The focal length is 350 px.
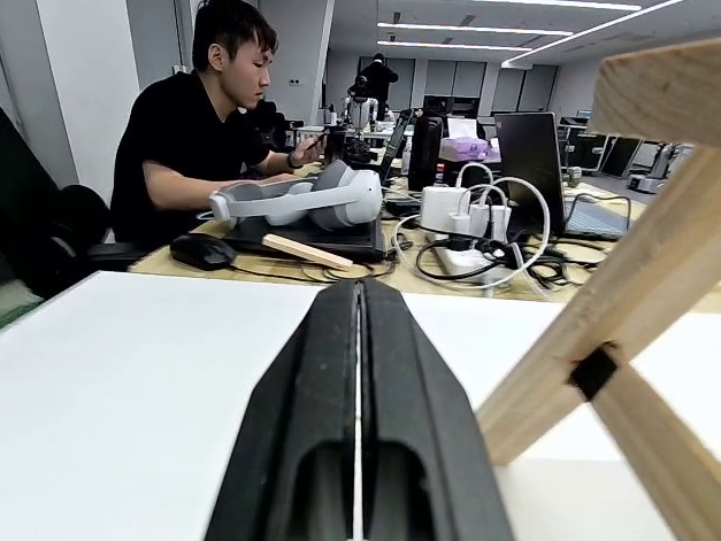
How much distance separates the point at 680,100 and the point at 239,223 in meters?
0.621

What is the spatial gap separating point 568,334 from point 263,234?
509 mm

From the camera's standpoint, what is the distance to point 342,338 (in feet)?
0.220

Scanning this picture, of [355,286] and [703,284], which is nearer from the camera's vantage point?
[355,286]

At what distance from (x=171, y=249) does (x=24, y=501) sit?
1.269 ft

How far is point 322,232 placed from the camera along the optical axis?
1.991 ft

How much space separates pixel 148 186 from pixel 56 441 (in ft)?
2.511

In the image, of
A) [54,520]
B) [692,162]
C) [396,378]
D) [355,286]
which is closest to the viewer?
[396,378]

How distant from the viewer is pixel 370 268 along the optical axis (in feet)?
1.793

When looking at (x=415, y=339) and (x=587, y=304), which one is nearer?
(x=415, y=339)

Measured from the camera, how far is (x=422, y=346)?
6.6 cm

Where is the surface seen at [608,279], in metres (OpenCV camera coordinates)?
(0.104, 0.004, 0.145)

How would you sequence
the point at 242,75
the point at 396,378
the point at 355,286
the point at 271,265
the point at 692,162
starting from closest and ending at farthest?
1. the point at 396,378
2. the point at 355,286
3. the point at 692,162
4. the point at 271,265
5. the point at 242,75

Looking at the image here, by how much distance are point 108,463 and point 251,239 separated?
39.0 cm

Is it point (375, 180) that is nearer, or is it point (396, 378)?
point (396, 378)

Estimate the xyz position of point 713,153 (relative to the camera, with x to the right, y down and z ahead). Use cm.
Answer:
(11.7, -3.9, 11.5)

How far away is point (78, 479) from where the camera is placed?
0.711 ft

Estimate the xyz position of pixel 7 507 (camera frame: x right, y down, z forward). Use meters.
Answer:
(-0.209, 0.141, 0.195)

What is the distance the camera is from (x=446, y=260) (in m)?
0.549

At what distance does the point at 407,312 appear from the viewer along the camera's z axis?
7.6cm

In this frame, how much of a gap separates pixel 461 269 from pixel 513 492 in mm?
332

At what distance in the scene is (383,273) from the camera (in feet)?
1.737

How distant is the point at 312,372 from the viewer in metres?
0.061
